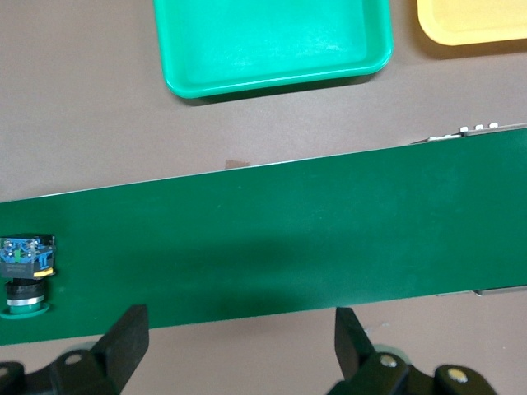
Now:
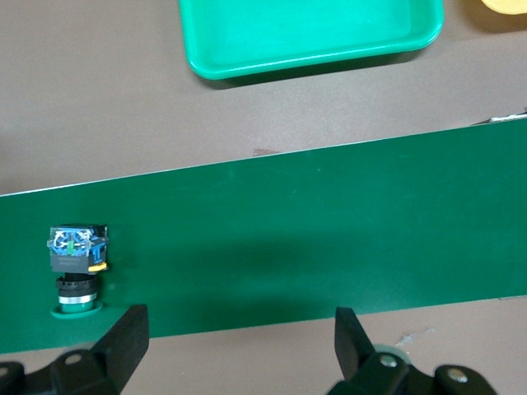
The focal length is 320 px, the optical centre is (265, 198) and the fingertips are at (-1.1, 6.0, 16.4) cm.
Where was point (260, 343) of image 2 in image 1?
[242, 334]
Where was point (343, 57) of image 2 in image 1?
[308, 79]
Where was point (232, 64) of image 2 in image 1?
[206, 84]
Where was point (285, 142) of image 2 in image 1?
[254, 154]
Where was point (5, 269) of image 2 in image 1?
out of view
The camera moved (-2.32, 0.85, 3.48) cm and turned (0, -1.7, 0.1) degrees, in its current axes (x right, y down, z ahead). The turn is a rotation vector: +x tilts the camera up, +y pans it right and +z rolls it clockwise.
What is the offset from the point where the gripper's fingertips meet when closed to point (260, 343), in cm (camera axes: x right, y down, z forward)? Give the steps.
Match in image 1: (242, 334)
Lens distortion: small
With the camera's turn undone = (242, 334) rotated by (0, 1.7, -0.1) degrees = (252, 334)
Shift in y = 334 - 343 = -9 px, too small to triangulate
Depth ≈ 35.7 cm
Right of the camera = (x - centre x) * depth / focal length = (260 - 265) * 35.7 / 320 = -0.6 cm
Down from the camera = (y - centre y) * depth / focal length = (343 - 198) * 35.7 / 320 = 16.2 cm
Offset = (right, down, depth) - fingertips = (-0.6, 16.2, 35.7) - (-1.1, 6.0, 16.4) = (0.5, 10.2, 19.3) cm
Is that point where the fingertips would close? no
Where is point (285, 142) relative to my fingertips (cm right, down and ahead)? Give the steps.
Match in image 1: (254, 154)
Lens distortion: small
With the camera's turn undone = (254, 154) rotated by (0, 1.7, -0.1) degrees = (263, 154)
Shift in x = 263 - 285 = -22 px
Pixels from centre = 263 - 265 = -2 px
Depth = (focal length * move right - pixels from centre * move ahead) / shift = (320 * (-2.32) - (-2) * 3.48) / (-22) = (-742.4 - (-6.96)) / (-22) = -735.44 / (-22) = 33.4 cm
Right of the camera = (x - centre x) * depth / focal length = (285 - 265) * 33.4 / 320 = 2.1 cm
Down from the camera = (y - centre y) * depth / focal length = (142 - 198) * 33.4 / 320 = -5.8 cm
Offset = (right, down, depth) - fingertips = (2.1, -5.8, 33.4) - (-1.1, 6.0, 16.4) = (3.2, -11.8, 17.0) cm
Is that point where the fingertips would close? no
